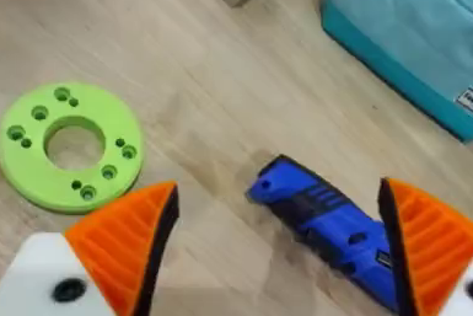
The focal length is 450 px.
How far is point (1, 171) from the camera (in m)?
0.290
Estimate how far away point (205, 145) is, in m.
0.354
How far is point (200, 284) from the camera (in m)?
0.326
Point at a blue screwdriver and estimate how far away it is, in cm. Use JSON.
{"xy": [326, 221], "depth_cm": 34.1}
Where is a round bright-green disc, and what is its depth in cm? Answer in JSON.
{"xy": [68, 145], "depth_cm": 30.8}
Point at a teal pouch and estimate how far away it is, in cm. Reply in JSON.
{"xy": [434, 38], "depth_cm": 40.3}
